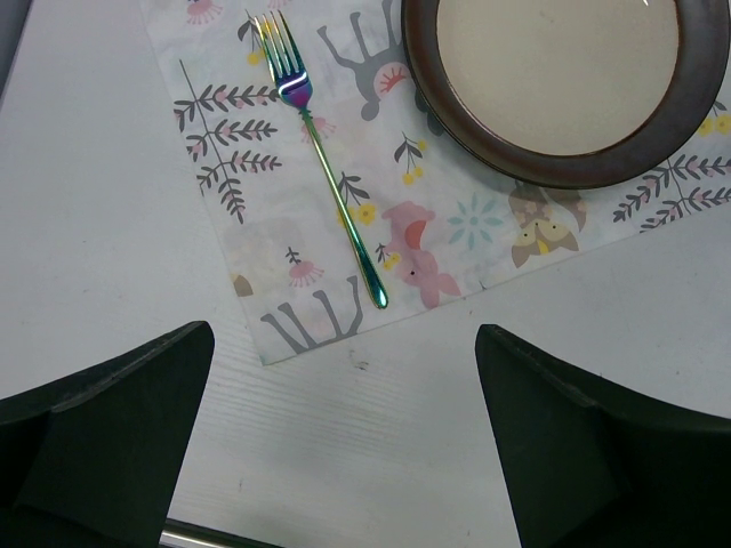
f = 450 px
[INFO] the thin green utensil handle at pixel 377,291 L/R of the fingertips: right
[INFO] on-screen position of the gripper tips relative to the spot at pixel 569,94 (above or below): below
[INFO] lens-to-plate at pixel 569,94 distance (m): 0.320
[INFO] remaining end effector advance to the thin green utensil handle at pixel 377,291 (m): 0.110
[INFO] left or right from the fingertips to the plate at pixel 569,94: right
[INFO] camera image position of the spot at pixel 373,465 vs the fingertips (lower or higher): lower
